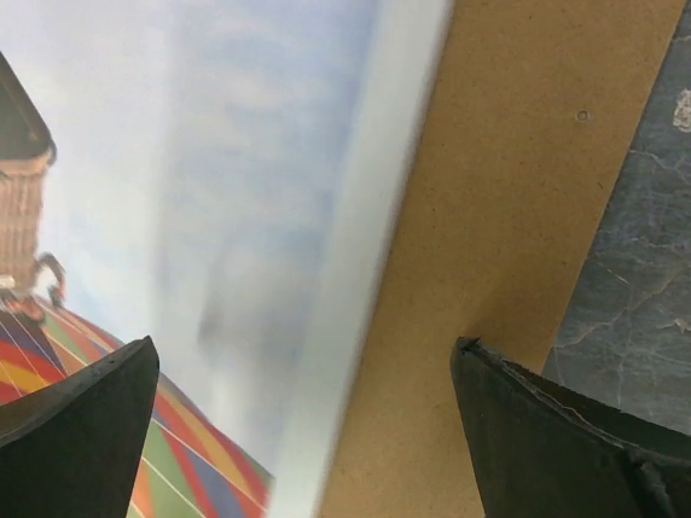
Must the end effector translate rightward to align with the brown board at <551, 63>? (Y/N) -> Y
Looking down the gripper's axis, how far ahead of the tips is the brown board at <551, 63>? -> Roughly 5.6cm
